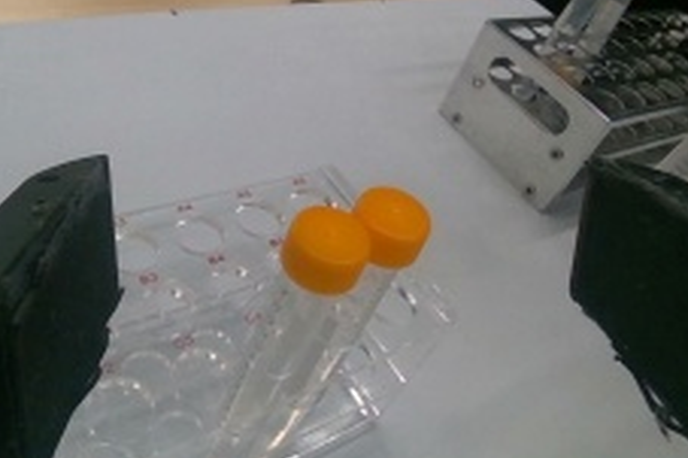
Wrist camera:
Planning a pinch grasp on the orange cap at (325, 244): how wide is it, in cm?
1.9 cm
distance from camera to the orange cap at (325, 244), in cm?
15.7 cm
